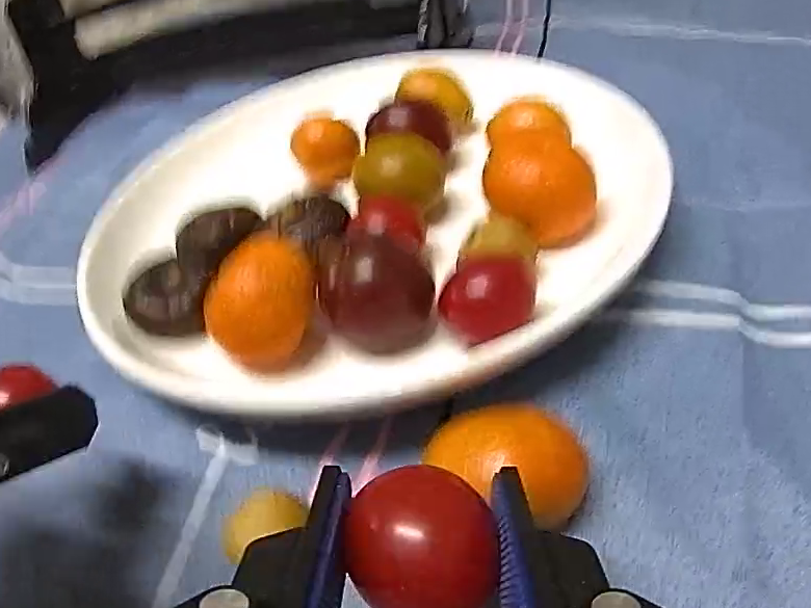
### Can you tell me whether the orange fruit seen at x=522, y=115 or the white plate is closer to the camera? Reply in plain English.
It's the orange fruit.

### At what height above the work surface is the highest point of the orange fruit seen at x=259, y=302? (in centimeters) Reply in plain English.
Its top is 4.6 cm up.

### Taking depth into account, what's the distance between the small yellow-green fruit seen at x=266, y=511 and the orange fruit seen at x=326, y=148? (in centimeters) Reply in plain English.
approx 18.7 cm

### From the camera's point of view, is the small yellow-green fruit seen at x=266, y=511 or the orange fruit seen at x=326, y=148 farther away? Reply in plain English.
the orange fruit

